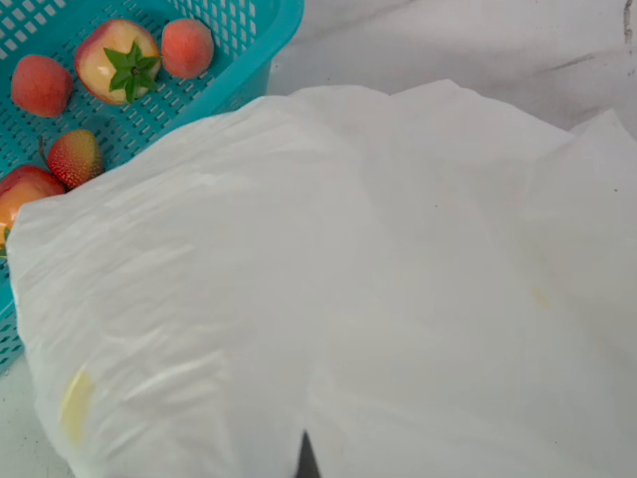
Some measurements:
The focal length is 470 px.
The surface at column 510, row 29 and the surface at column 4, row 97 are 40.6 centimeters apart.
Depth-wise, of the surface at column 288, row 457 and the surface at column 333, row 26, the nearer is the surface at column 288, row 457.
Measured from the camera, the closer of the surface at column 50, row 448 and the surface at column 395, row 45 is the surface at column 50, row 448.
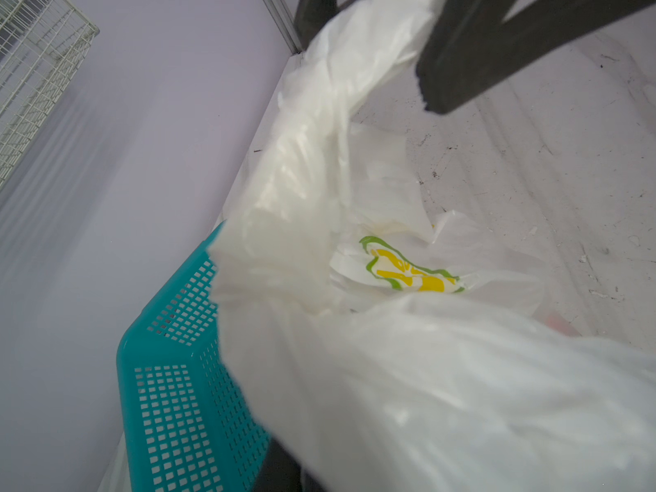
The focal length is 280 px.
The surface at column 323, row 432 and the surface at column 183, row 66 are 61.2 centimeters apart.
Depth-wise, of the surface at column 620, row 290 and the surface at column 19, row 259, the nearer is the surface at column 620, row 290.
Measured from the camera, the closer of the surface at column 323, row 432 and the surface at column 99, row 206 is the surface at column 323, row 432.
